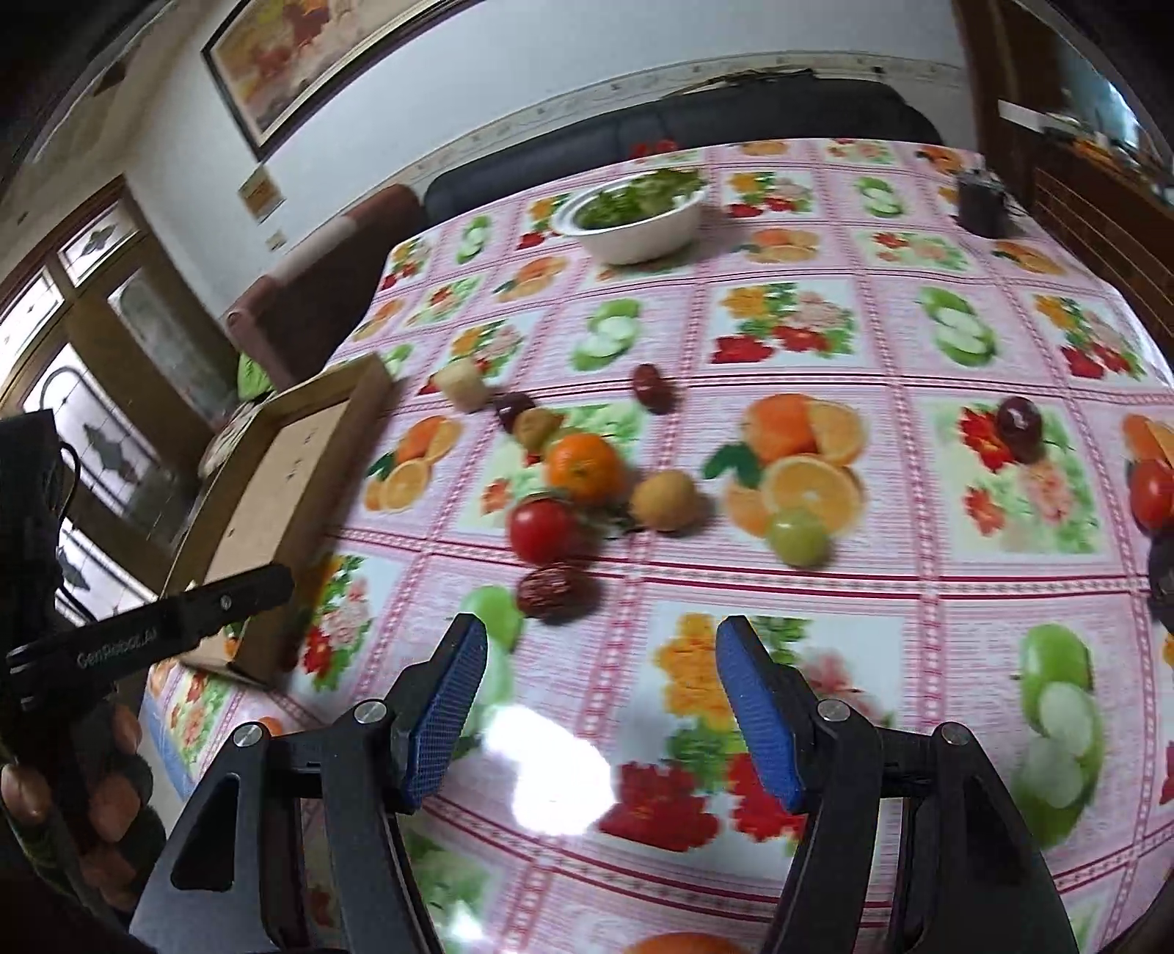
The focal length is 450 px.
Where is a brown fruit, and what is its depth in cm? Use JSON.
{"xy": [664, 499], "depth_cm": 18.3}
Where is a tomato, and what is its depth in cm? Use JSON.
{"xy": [542, 530], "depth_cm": 18.7}
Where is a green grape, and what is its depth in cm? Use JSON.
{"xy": [799, 536], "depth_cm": 15.7}
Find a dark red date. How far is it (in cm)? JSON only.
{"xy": [554, 590], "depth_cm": 17.8}
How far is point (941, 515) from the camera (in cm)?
15.1
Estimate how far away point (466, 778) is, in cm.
15.2
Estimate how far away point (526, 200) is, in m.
0.483
